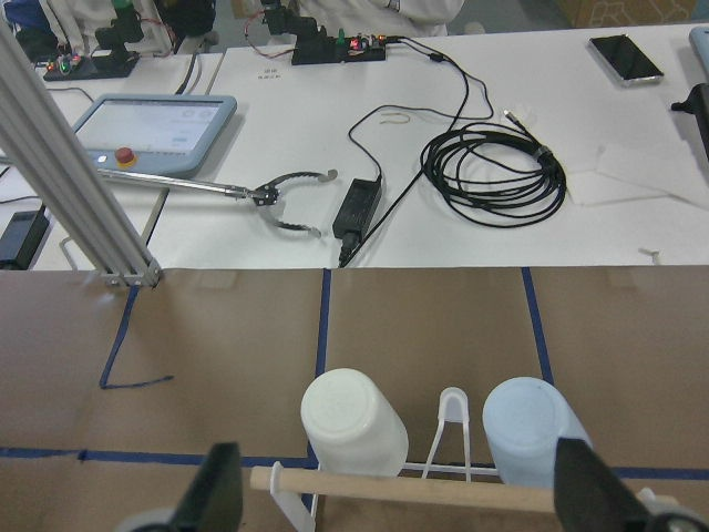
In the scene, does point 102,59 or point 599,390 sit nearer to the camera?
point 599,390

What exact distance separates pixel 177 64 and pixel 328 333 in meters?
0.822

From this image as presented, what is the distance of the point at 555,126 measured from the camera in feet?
2.880

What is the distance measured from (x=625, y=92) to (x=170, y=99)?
83.8 cm

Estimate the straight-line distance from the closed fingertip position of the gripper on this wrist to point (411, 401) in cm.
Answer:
37.6

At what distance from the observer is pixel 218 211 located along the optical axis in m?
0.825

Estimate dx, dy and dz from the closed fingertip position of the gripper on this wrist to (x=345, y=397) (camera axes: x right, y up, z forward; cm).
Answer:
(-2.0, -3.4, 20.1)

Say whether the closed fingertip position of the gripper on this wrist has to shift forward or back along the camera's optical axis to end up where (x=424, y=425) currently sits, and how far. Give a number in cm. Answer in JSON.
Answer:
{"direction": "forward", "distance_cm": 34.9}

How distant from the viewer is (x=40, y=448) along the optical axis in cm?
52.8

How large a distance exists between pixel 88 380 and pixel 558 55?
0.983 meters

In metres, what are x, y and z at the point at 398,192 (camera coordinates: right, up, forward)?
(0.066, 0.117, 0.816)

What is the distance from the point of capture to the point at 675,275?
23.15 inches

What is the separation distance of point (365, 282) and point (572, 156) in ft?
1.449

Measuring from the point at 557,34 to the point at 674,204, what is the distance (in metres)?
0.496

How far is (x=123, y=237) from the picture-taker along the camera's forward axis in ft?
1.888

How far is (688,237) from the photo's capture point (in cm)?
71.2

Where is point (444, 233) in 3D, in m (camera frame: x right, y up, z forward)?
(0.129, 0.048, 0.757)

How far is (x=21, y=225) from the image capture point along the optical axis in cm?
80.6

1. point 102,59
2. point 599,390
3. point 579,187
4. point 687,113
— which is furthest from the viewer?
point 102,59

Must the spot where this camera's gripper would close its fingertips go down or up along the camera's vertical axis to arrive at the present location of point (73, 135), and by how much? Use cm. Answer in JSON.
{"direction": "up", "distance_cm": 18.1}

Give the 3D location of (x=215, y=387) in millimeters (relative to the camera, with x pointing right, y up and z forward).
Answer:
(-152, -130, 554)

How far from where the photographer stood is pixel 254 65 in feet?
3.579

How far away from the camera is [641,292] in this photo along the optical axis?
0.579 m

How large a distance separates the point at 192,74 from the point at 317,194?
483 mm

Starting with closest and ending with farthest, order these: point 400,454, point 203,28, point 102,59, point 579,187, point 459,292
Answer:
point 400,454 < point 459,292 < point 579,187 < point 102,59 < point 203,28

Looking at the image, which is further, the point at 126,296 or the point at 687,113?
the point at 687,113

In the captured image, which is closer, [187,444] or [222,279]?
[187,444]
